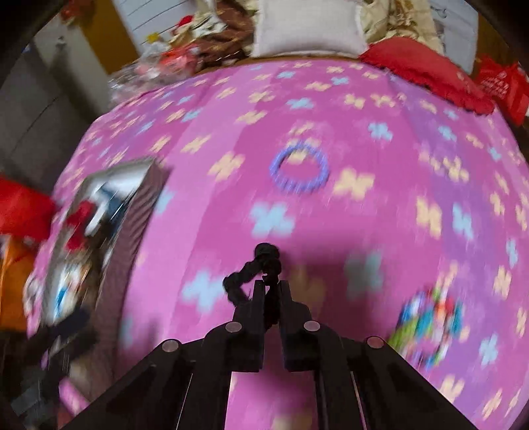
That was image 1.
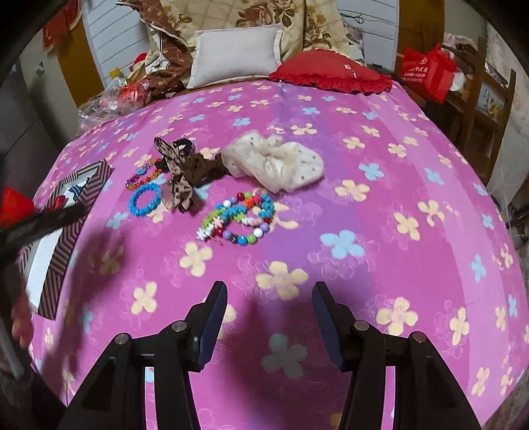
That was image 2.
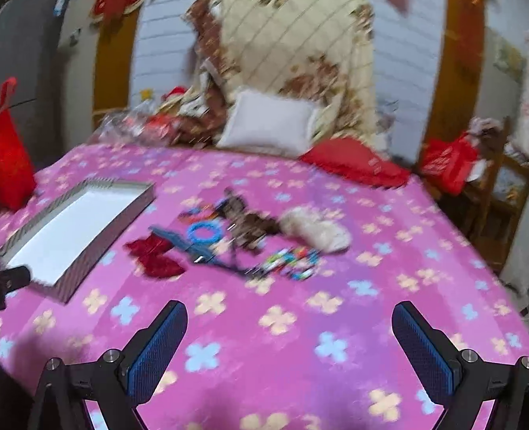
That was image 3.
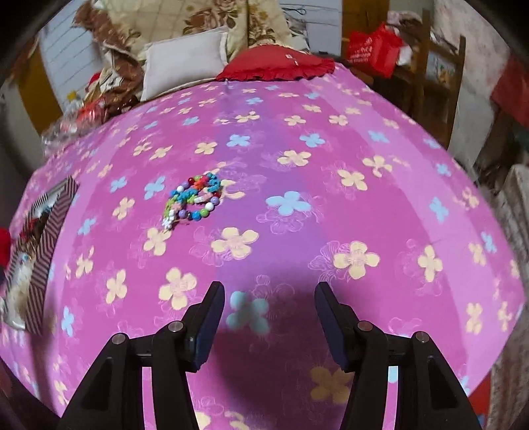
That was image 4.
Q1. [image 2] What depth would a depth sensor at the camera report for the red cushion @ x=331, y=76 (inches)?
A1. 17.0

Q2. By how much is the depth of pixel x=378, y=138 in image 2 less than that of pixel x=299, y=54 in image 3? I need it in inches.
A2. 26.9

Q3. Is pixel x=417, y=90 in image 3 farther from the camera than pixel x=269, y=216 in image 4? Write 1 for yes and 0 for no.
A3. 1

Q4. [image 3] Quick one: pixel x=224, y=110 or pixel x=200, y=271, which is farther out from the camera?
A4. pixel x=224, y=110

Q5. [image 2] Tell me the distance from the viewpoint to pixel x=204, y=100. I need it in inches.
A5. 18.6

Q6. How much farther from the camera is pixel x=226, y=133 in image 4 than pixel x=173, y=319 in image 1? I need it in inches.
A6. 5.6

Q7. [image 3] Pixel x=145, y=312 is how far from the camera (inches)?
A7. 10.0

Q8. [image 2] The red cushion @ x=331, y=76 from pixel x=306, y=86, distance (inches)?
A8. 3.2

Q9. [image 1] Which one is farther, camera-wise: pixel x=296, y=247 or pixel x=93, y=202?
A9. pixel x=93, y=202

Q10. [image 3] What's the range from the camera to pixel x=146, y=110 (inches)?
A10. 41.5

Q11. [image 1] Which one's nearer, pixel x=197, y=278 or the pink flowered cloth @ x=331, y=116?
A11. pixel x=197, y=278

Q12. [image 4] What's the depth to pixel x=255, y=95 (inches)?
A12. 16.1

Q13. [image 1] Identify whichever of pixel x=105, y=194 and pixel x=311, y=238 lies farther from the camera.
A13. pixel x=105, y=194

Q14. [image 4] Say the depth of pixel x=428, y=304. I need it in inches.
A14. 5.7

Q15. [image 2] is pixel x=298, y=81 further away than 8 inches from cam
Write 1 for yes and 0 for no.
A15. 1

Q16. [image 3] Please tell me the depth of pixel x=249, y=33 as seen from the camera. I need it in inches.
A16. 36.9

